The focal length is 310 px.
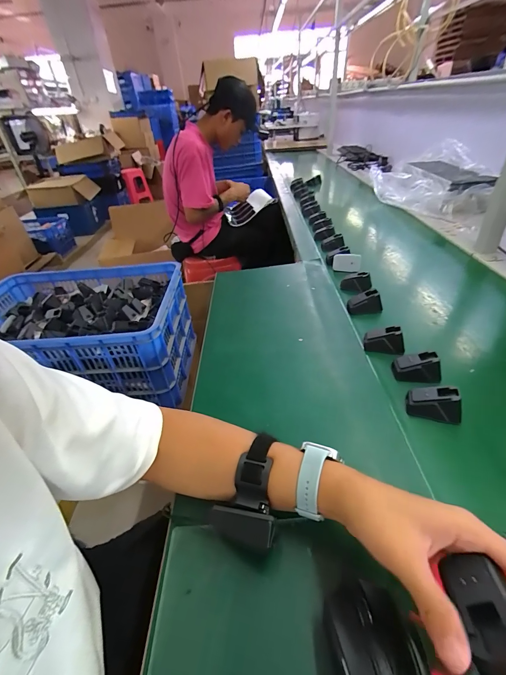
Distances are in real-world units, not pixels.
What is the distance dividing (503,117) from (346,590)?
149.4cm

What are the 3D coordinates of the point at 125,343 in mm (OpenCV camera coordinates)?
(-303, 14, 729)

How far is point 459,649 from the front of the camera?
0.18m

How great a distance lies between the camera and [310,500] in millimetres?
290

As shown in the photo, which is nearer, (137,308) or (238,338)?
(238,338)

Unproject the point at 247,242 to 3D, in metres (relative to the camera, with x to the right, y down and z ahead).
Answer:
(-0.027, -0.488, 1.566)

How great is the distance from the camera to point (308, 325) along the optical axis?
24.31 inches

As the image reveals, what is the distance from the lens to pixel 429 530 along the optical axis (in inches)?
8.78

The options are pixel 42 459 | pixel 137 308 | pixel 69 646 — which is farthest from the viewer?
pixel 137 308

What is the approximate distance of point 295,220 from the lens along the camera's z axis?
1.16 meters

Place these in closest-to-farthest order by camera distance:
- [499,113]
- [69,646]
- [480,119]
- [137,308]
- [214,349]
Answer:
[69,646] → [214,349] → [137,308] → [499,113] → [480,119]

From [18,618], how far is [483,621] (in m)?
0.32

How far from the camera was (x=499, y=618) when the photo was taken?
7.22 inches

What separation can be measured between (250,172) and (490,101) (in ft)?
6.10

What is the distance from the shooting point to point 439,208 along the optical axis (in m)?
1.05

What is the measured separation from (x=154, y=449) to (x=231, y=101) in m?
1.45

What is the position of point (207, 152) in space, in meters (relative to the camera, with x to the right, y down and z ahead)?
(-0.201, -0.822, 1.363)

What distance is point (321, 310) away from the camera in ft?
2.19

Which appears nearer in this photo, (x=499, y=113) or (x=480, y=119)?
(x=499, y=113)

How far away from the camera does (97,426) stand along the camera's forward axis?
0.938ft

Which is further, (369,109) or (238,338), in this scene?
(369,109)

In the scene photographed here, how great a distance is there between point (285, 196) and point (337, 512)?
1.46 metres

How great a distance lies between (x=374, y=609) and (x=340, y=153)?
99.42 inches
